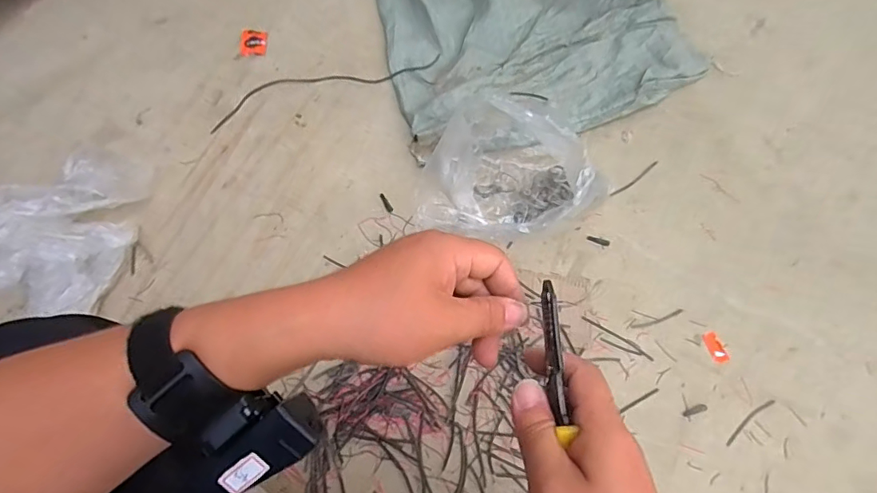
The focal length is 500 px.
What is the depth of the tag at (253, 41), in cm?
99.2
